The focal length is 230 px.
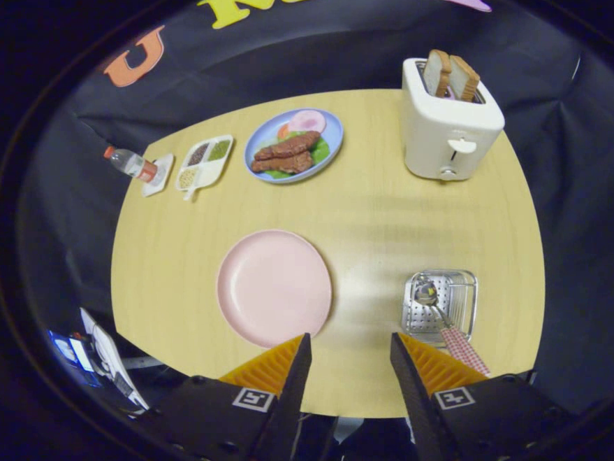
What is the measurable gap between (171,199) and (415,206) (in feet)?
1.902

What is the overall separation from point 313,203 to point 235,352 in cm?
35.3

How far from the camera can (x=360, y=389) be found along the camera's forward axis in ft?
0.887

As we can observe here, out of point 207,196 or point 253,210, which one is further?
point 207,196

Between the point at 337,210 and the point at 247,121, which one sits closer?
the point at 337,210

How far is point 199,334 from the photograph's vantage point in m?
0.389

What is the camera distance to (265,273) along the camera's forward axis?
0.372 m

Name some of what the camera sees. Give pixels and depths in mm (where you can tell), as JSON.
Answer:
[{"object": "bottle", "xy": [130, 164]}, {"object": "white toaster", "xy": [450, 129], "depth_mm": 203}, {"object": "pink plate", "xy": [274, 286], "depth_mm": 362}, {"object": "wire cutlery holder", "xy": [440, 303]}, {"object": "wooden table", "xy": [364, 216], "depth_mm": 358}, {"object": "small divided tray", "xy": [204, 164], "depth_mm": 484}]

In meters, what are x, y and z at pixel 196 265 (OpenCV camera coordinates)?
(-0.240, 0.079, 0.433)

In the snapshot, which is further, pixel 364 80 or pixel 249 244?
pixel 364 80

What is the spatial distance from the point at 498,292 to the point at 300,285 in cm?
32.6

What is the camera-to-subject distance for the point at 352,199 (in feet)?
1.227

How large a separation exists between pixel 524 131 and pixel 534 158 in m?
0.129

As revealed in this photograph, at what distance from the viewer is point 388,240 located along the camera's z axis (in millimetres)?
334

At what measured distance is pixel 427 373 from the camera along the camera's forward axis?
7.3 cm

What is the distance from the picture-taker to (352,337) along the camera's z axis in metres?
0.305

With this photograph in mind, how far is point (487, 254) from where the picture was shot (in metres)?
0.272

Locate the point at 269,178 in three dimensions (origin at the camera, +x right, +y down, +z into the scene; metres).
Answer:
(-0.072, -0.111, 0.407)
